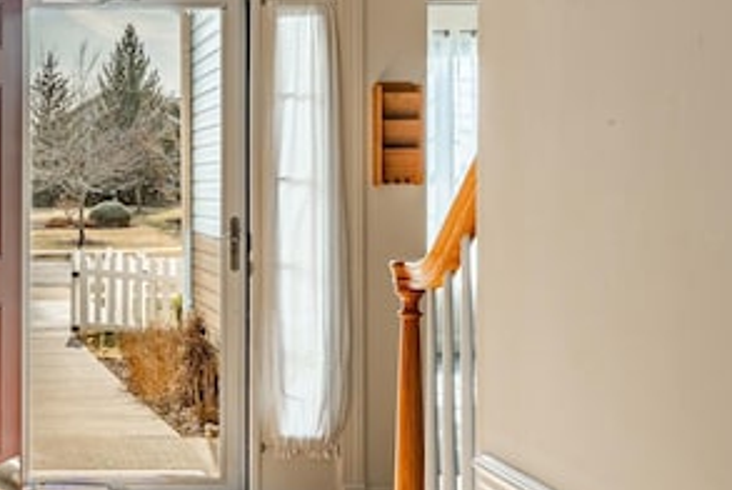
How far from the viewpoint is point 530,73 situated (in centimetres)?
163

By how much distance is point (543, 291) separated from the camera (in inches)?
63.1

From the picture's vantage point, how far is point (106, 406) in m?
3.90

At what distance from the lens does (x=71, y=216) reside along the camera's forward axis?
12.5ft

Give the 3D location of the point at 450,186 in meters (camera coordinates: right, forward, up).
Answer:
(0.37, 4.41, 0.27)

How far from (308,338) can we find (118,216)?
3.05 ft

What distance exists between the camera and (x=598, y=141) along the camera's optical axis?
1.43 m

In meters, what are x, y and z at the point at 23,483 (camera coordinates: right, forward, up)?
(-1.39, 3.76, -0.97)

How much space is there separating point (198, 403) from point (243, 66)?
1405mm

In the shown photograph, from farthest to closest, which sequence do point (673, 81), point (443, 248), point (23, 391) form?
point (23, 391) > point (443, 248) > point (673, 81)

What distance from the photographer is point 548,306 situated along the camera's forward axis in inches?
62.4

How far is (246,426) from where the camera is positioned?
3.87 m

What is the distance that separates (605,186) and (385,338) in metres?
2.52

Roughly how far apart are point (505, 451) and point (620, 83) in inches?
27.3

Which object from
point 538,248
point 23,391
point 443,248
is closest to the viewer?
point 538,248

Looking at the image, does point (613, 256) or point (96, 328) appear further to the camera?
point (96, 328)

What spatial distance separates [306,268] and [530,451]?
2205mm

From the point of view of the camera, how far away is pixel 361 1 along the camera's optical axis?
377 cm

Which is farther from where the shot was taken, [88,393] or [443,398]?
[88,393]

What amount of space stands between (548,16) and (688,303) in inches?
21.9

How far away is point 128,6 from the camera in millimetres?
3743

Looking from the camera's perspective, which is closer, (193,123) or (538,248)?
(538,248)

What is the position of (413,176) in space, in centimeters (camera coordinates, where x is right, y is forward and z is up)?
(18, 383, 27)
